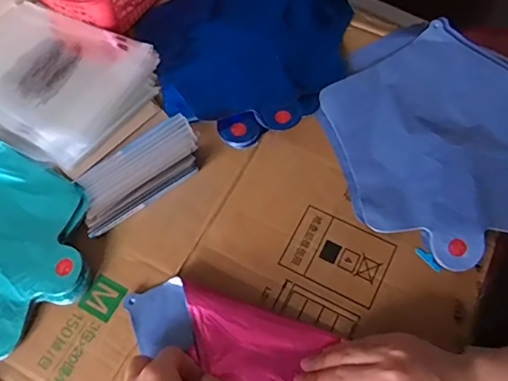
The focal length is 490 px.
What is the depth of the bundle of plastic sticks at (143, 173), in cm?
46.9
